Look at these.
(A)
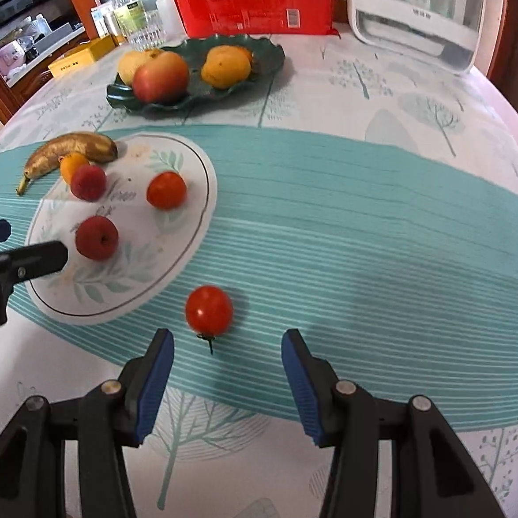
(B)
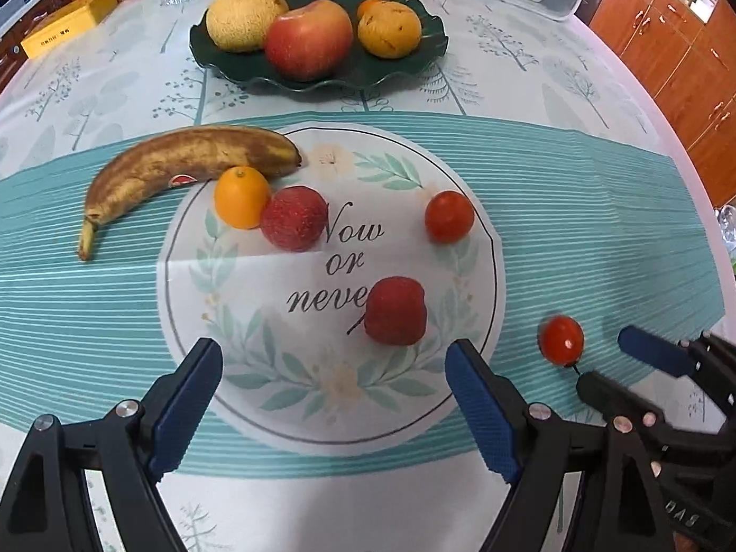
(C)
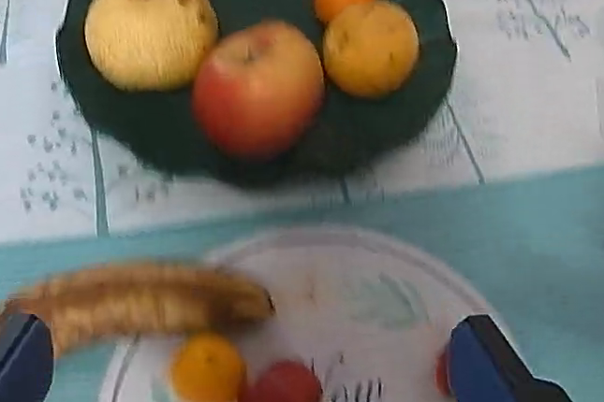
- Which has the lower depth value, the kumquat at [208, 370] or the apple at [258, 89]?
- The kumquat.
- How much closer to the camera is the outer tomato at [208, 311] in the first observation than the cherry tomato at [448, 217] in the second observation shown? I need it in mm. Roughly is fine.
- 25 mm.
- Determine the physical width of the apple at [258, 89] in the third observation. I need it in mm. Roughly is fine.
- 68 mm.
